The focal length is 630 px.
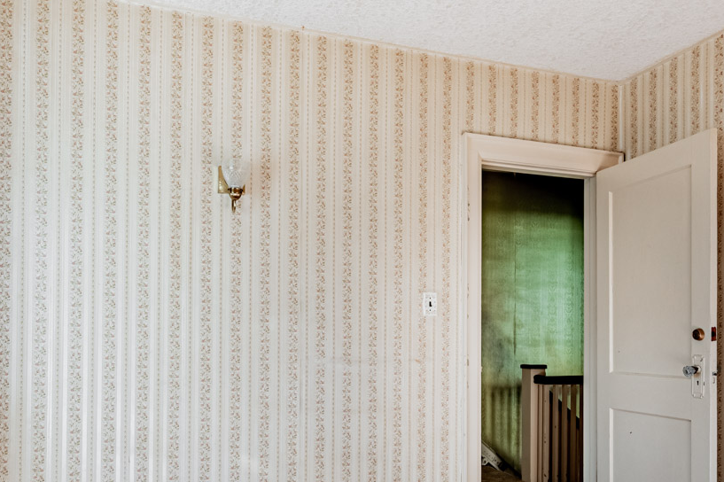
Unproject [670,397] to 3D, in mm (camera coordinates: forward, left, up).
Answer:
(3075, -1518, -791)

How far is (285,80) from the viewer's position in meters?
3.25

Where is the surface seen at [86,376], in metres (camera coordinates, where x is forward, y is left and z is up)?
(2.69, 1.22, -0.61)

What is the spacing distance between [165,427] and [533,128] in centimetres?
256

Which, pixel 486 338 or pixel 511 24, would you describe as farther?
pixel 486 338

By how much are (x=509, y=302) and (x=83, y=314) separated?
384 cm

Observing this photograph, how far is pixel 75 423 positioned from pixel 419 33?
2479 mm

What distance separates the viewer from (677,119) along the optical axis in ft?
11.7

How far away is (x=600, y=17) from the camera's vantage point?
3.18 metres

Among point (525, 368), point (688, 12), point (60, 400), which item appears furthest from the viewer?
point (525, 368)

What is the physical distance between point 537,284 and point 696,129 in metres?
2.46

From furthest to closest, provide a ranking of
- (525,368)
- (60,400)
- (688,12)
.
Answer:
1. (525,368)
2. (688,12)
3. (60,400)

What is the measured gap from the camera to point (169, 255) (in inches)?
114

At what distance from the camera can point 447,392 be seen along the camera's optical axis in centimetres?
330

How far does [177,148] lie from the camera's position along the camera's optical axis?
299 centimetres

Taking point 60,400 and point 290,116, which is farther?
point 290,116

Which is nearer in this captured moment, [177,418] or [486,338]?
[177,418]

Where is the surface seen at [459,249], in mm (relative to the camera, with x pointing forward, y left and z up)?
(3433, -516, -72)

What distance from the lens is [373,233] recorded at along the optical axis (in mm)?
3282

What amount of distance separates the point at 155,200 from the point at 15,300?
29.1 inches

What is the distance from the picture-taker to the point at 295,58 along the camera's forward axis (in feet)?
10.8

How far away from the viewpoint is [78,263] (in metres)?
2.75

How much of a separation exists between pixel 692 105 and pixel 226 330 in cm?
267
